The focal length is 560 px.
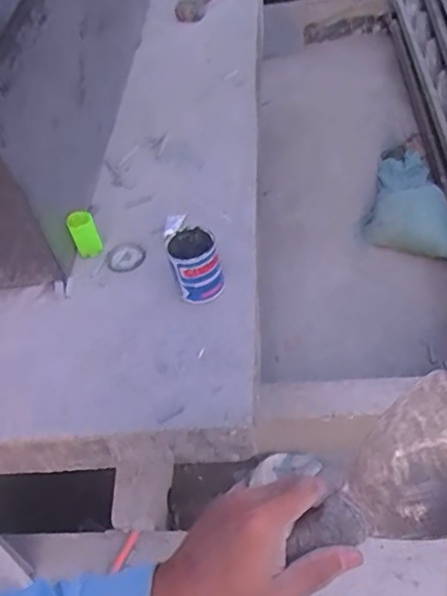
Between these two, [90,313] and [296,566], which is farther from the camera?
[90,313]

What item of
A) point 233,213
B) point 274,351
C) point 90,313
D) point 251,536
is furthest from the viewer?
point 274,351

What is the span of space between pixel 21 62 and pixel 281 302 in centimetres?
128.5

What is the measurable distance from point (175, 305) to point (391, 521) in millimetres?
907

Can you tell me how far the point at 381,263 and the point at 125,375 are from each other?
1.555 metres

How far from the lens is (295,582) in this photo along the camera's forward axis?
1.030 feet

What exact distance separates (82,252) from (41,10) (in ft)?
1.815

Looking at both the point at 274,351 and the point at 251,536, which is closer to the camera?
the point at 251,536

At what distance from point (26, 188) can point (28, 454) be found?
556 millimetres

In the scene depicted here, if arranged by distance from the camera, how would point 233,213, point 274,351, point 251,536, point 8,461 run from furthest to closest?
point 274,351 → point 233,213 → point 8,461 → point 251,536

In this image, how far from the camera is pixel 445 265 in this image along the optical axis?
228.4 cm

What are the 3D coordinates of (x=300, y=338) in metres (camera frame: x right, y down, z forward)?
(0.289, 0.160, 2.116)

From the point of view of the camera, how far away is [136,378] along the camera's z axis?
3.549 feet

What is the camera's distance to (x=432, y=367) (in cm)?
198.4

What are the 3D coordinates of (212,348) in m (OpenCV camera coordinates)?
(-0.022, 0.104, 1.108)

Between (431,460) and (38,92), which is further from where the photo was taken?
(38,92)

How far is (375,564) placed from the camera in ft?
4.066

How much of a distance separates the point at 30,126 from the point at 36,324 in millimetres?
409

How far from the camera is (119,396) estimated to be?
41.66 inches

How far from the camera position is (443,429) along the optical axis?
32.2cm

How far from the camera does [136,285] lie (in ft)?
4.160

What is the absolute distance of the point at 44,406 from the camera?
1066mm

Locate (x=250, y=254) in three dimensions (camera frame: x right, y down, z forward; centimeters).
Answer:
(6.1, -9.3, 130.1)
